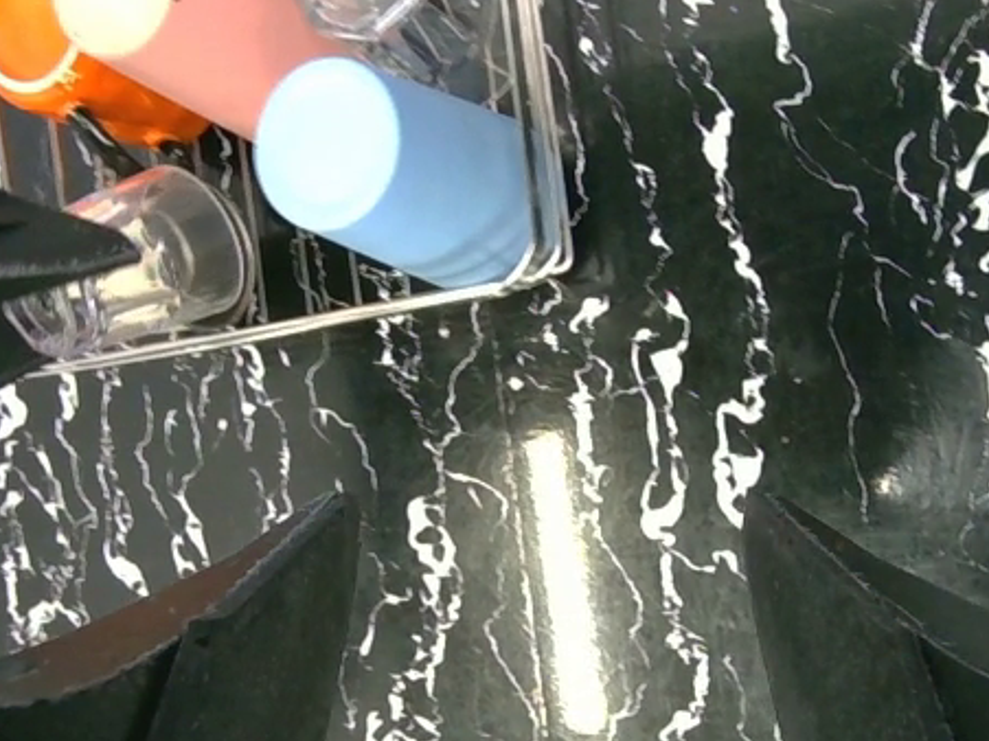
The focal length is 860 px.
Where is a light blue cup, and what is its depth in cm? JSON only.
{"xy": [378, 163], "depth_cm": 29.1}
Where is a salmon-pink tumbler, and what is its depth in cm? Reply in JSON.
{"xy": [187, 12], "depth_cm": 32.6}
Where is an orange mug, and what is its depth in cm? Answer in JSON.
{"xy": [31, 64], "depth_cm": 39.7}
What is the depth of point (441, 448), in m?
0.463
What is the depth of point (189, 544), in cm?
52.1
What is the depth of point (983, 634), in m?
0.086
